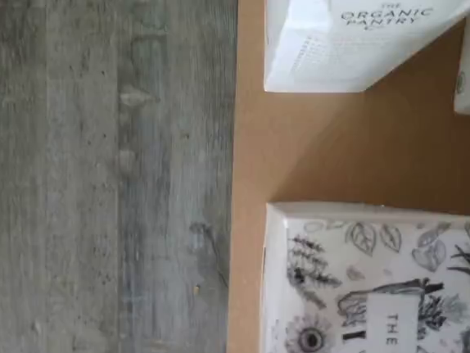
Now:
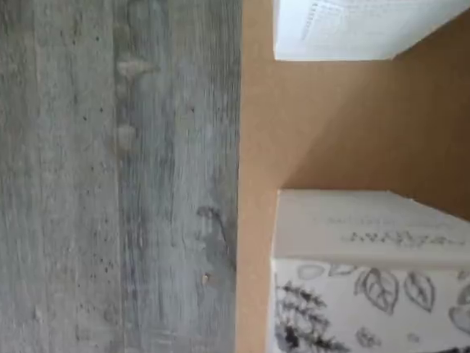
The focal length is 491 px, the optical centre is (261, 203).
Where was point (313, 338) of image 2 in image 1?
[315, 275]
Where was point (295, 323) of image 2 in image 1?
[302, 265]
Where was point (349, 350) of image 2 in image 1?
[341, 283]
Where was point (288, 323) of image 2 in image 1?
[297, 265]
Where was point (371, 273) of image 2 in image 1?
[356, 226]
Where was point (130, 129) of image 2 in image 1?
[131, 153]
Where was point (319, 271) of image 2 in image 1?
[319, 226]
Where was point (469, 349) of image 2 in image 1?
[427, 279]
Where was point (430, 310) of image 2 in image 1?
[398, 252]
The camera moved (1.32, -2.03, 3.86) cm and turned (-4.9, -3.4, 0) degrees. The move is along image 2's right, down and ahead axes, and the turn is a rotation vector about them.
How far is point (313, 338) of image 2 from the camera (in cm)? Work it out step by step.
Match in image 1: (315, 275)
Lens distortion: small
Without the rotation = (315, 275) rotated by (4.9, 3.4, 0) degrees = (344, 233)
Parallax in y = 233 − 338 = -105 px
Pixels from centre = 233 − 203 = 30 px
Depth = (focal length × move down − pixels from centre × move ahead) ÷ parallax = (491 × (-2.03) − 30 × 3.86) ÷ (-105) = (-996.73 − 115.8) ÷ (-105) = -1112.53 ÷ (-105) = 10.6 cm
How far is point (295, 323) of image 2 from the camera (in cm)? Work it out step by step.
Match in image 1: (302, 265)
Lens distortion: small
Without the rotation = (302, 265) rotated by (4.9, 3.4, 0) degrees = (331, 223)
Parallax in y = 223 − 323 = -100 px
Pixels from centre = 223 − 203 = 20 px
Depth = (focal length × move down − pixels from centre × move ahead) ÷ parallax = (491 × (-2.03) − 20 × 3.86) ÷ (-100) = (-996.73 − 77.2) ÷ (-100) = -1073.93 ÷ (-100) = 10.7 cm
